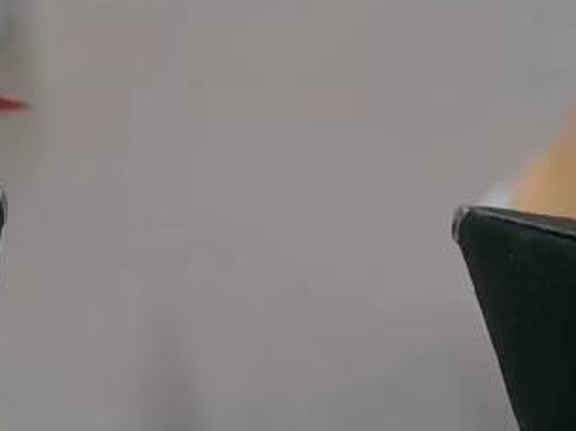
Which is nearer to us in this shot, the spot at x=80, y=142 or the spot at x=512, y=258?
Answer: The spot at x=512, y=258
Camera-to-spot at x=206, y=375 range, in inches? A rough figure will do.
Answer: About 7 inches
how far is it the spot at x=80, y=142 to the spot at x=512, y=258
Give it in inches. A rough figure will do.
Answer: About 6 inches
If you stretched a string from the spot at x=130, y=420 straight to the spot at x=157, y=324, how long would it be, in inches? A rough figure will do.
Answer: About 1 inch
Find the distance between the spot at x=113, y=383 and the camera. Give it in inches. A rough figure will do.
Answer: About 7 inches
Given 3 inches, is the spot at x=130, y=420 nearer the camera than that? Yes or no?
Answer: No
